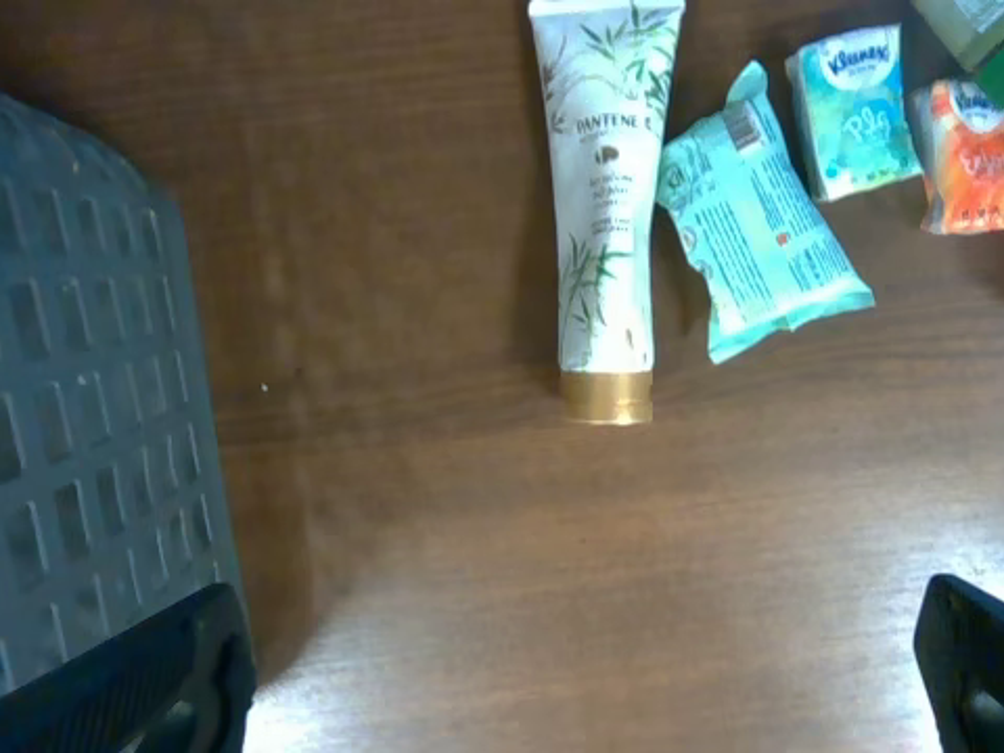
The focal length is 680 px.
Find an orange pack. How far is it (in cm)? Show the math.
Location: (973, 134)
Edges: (968, 82), (981, 230)
Span in the image = sqrt((981 - 968)**2 + (230 - 82)**2) = 149 px
Physical span ~ 7.2 cm
Distance from the camera = focal length * physical span / span in the image = 680 * 7.2 / 149 = 32.9 cm
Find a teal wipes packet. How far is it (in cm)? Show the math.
Location: (764, 252)
Edges: (713, 117), (792, 329)
Span in the image = sqrt((792 - 713)**2 + (329 - 117)**2) = 226 px
Physical span ~ 11.0 cm
Distance from the camera = focal length * physical span / span in the image = 680 * 11.0 / 226 = 33.1 cm
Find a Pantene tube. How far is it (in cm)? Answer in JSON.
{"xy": [607, 40], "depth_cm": 32.8}
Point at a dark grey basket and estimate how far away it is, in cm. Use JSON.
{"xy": [72, 509], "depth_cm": 24.2}
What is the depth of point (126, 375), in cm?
28.6
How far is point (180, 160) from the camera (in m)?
0.358
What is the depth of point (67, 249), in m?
0.255
